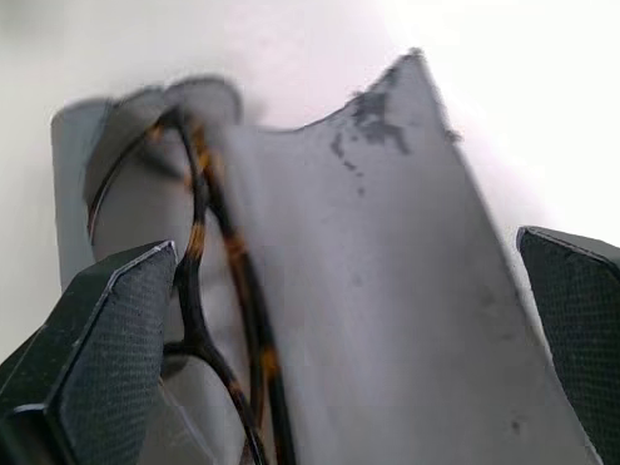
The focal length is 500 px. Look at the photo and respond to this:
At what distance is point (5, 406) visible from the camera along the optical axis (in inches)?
2.19

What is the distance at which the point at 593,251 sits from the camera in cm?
8.0

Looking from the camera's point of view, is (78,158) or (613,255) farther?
(78,158)

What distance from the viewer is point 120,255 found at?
8.4cm

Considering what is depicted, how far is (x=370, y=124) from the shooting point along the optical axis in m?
0.180

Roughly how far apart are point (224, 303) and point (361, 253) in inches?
1.77

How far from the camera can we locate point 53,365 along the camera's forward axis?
0.060m

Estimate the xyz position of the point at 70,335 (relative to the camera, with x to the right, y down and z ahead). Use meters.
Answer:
(-0.031, 0.013, 0.063)

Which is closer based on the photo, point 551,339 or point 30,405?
point 30,405

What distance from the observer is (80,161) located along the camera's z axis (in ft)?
0.390

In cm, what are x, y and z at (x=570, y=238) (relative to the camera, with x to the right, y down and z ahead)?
(4.7, 0.1, 8.9)

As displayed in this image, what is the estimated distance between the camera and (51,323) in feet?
0.214

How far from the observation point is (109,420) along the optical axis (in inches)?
2.67

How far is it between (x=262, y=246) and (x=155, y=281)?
2.50 inches

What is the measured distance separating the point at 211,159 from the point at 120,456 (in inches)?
3.84

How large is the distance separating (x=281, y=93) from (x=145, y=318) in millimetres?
120

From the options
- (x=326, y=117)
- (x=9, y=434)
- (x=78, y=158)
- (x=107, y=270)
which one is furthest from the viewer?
(x=326, y=117)

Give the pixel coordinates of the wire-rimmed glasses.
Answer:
(203,302)
